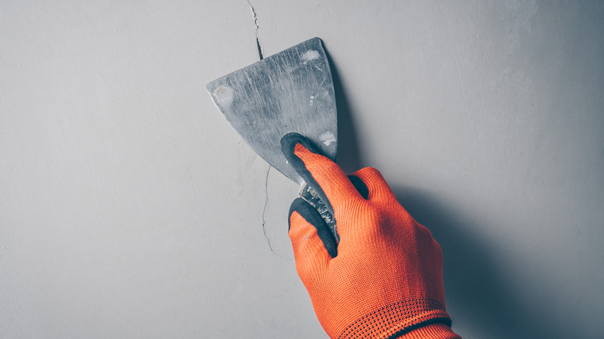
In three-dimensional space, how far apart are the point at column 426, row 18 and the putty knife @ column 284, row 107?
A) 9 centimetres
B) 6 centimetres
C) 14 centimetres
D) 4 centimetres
C

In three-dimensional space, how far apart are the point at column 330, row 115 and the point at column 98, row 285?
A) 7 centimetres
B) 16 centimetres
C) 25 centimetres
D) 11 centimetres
C

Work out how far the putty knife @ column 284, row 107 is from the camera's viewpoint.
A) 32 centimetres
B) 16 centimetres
A

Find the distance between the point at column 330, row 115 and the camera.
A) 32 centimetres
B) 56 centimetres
A

